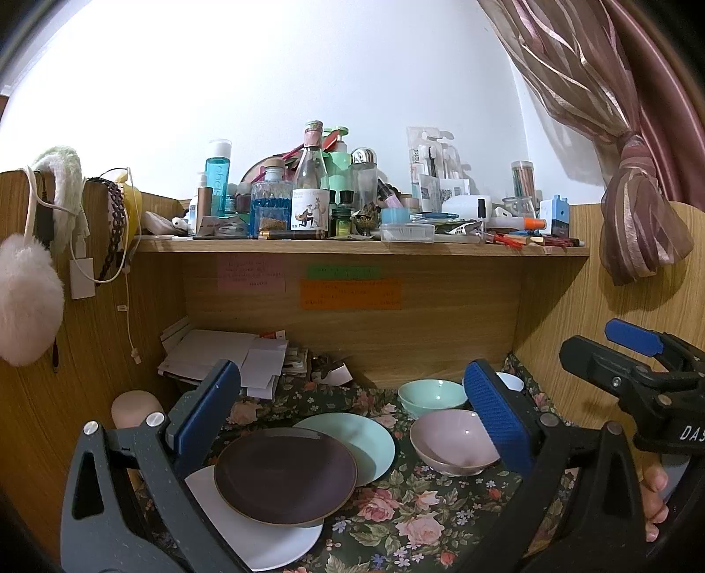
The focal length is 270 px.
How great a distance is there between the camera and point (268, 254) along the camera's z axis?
516 millimetres

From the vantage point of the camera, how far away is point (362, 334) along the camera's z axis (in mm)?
561

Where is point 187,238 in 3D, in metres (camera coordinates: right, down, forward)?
(-0.210, -0.058, 0.295)

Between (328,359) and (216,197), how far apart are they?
1.175 feet

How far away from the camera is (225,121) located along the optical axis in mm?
471

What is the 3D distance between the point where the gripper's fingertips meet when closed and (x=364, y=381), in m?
0.48

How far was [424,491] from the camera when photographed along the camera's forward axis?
286mm

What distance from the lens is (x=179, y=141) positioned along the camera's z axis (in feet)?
1.52

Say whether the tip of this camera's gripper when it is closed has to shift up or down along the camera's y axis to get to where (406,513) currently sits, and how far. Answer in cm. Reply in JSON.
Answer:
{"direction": "down", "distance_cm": 26.0}

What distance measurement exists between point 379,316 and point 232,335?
0.981 ft

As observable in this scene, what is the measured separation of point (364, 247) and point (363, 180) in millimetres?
154

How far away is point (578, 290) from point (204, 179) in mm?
680

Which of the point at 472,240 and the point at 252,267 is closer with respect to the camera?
the point at 472,240

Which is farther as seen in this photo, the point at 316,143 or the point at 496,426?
the point at 316,143

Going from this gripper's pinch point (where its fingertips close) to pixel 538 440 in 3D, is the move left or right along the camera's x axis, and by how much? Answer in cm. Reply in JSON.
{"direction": "right", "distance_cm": 5.4}

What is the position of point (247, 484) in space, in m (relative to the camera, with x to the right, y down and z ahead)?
(-0.148, 0.285, 0.285)

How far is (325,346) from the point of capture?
558 millimetres

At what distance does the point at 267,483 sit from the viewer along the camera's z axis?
0.963 ft

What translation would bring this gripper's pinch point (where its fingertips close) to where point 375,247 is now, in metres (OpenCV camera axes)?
(0.027, -0.078, 0.183)

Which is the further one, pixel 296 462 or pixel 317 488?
pixel 296 462

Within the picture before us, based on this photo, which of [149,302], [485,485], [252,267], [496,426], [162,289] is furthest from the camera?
[252,267]

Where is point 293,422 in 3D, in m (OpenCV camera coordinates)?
(-0.109, 0.255, 0.443)

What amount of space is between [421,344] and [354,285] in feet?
0.67

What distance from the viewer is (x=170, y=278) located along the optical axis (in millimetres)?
444

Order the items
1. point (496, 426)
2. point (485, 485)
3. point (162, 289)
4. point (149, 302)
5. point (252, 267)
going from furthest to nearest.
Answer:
point (252, 267)
point (162, 289)
point (149, 302)
point (485, 485)
point (496, 426)

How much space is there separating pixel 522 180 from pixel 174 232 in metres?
0.66

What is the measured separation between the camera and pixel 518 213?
0.43m
